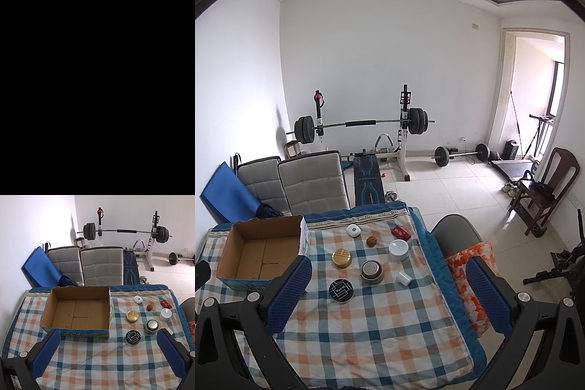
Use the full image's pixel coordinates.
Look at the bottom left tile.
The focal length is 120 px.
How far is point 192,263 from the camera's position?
6.889ft

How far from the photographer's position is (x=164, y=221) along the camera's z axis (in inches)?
66.93

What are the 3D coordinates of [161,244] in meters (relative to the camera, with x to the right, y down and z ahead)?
(1.351, -1.052, 2.093)

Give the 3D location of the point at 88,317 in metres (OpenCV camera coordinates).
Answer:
(-0.051, 0.133, 0.616)

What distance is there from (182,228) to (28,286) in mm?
2775

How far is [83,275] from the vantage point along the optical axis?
110.6 cm

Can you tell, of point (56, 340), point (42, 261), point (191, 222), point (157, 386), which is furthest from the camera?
point (191, 222)

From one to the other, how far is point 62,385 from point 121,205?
241.7 cm

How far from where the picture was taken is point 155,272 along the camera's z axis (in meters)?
1.931

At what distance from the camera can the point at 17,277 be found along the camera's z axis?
2.457 ft

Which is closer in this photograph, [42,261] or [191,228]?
[42,261]

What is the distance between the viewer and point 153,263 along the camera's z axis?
2.124 metres

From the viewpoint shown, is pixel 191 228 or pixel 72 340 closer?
pixel 72 340

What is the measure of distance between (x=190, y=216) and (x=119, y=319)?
2.584 m

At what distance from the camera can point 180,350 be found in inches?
2.61

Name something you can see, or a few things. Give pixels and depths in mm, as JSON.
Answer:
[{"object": "white gadget", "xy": [138, 299], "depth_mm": 651}, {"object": "empty cardboard box", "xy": [77, 310], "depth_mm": 651}, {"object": "blue mat", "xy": [39, 268], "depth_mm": 940}, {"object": "checked tablecloth", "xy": [98, 359], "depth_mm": 457}, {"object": "perforated metal canister", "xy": [152, 326], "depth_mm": 493}, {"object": "red packet", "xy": [166, 303], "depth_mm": 594}]

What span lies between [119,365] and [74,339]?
24.5cm

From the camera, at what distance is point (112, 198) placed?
5.178 feet
